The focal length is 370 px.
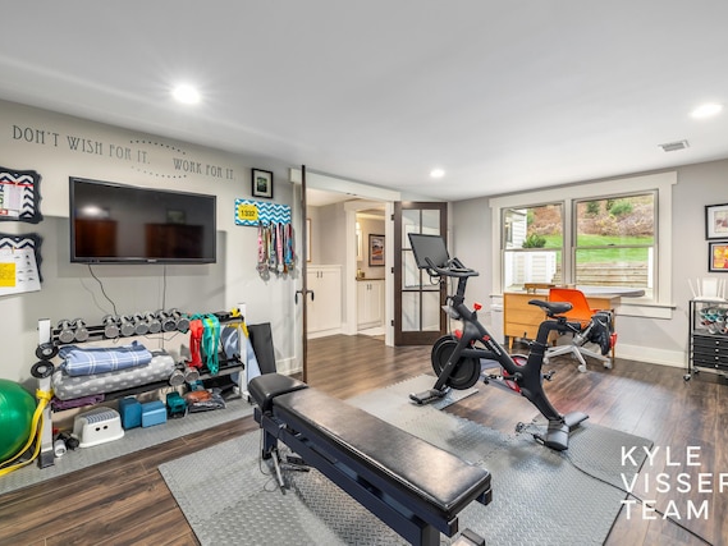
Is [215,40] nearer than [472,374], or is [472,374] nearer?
[215,40]

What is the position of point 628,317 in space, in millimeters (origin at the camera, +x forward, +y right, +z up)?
(4599, 3258, -551)

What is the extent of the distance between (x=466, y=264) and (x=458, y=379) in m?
3.36

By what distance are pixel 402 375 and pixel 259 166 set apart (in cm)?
266

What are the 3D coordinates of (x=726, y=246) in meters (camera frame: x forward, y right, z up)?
(3.94, 3.79, 0.28)

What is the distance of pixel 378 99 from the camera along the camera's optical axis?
2448mm

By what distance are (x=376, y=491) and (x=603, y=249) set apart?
472cm

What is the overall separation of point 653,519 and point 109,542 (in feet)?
8.10

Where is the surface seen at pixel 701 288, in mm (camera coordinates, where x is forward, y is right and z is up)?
(4011, 3609, -163)

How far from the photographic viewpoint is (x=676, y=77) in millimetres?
2196

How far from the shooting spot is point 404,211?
18.0ft

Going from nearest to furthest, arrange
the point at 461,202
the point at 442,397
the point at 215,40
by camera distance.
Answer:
1. the point at 215,40
2. the point at 442,397
3. the point at 461,202

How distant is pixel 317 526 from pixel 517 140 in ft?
10.6

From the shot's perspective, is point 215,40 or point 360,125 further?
point 360,125

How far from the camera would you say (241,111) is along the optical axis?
2618mm

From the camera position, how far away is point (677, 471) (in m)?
2.15

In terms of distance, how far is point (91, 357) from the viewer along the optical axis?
2334 millimetres

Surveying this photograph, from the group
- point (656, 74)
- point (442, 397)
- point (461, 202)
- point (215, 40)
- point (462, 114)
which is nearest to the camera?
point (215, 40)

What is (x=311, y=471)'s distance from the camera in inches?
83.4

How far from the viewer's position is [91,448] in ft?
7.74

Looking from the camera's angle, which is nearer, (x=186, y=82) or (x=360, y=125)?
(x=186, y=82)

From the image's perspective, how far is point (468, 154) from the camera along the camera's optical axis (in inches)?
144

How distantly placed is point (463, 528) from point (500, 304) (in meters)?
4.37
